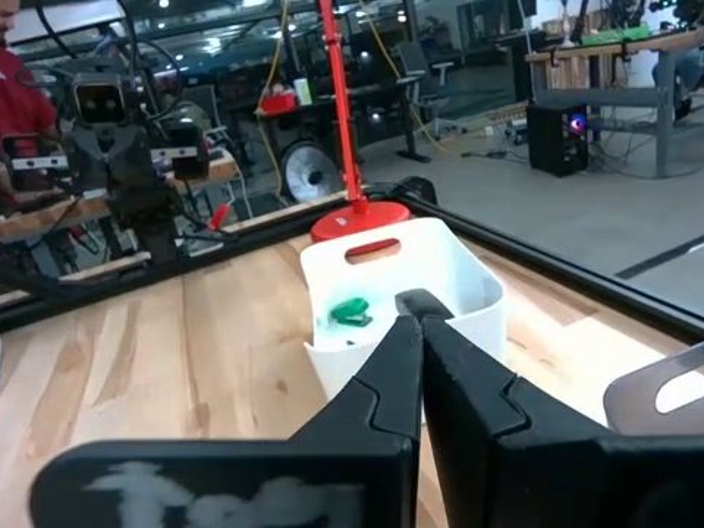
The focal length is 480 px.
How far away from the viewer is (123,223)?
2.225 feet

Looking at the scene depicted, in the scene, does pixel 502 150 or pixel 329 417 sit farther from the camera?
pixel 502 150

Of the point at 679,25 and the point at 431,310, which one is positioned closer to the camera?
the point at 431,310

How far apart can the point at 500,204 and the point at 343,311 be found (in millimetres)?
2977

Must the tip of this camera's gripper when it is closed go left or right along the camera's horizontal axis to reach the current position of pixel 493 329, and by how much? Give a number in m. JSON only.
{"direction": "right", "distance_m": 0.073}

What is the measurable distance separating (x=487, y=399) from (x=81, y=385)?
518 millimetres

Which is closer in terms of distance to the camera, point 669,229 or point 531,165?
point 669,229

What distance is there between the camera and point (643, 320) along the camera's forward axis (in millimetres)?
368

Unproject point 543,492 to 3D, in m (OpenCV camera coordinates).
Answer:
(0.019, 0.022, 0.045)

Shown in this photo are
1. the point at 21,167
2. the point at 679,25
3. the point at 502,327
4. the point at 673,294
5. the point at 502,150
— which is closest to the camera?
the point at 502,327

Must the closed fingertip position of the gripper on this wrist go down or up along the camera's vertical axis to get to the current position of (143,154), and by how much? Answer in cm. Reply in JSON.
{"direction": "up", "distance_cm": 13.4}

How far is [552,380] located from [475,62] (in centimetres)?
531.8

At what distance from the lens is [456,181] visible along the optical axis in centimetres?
394.0

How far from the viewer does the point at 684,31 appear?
2.854 meters

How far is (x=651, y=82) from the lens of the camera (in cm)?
323.6

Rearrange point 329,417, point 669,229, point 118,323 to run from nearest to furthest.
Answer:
point 329,417 < point 118,323 < point 669,229

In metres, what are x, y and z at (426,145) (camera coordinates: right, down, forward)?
(0.840, -1.326, 5.320)

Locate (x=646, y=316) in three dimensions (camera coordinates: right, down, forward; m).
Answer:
(0.235, 0.042, 0.365)

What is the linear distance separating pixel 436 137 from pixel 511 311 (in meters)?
5.189

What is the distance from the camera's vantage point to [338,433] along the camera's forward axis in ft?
0.192

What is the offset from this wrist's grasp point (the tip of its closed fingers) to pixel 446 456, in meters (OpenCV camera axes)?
(-0.001, 0.015, -0.027)

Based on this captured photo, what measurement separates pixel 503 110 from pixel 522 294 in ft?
17.052

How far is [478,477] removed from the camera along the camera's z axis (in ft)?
0.212

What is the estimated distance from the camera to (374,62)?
482.1cm

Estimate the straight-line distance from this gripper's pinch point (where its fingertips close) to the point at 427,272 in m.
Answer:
0.377

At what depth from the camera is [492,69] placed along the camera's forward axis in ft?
16.577

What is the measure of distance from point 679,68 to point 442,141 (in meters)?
2.483
